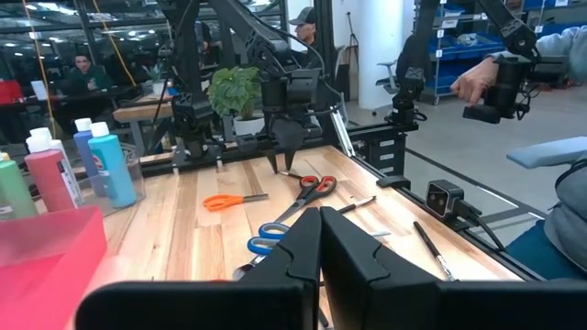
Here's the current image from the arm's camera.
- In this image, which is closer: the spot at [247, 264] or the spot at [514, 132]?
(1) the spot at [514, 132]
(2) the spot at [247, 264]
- 2
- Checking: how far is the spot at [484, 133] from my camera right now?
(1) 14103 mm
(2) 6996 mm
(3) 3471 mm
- 3
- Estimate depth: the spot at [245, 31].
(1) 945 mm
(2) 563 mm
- 2
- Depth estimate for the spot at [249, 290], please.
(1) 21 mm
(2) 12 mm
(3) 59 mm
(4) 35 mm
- 4
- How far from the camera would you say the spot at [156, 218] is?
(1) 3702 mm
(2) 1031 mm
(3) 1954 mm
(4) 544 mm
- 4
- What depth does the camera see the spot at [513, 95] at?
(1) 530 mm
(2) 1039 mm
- 1
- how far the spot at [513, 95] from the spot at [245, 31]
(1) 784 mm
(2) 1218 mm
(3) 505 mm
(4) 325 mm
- 3
